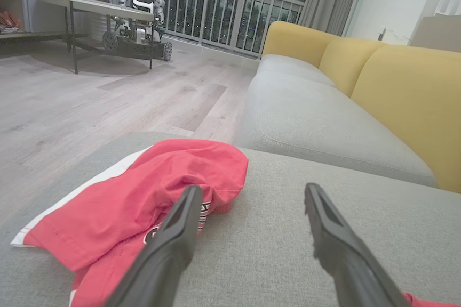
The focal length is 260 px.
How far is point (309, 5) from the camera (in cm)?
327.4
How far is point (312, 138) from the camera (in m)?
0.70
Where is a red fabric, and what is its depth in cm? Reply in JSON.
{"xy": [91, 233], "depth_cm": 21.1}
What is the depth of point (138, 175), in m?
0.28
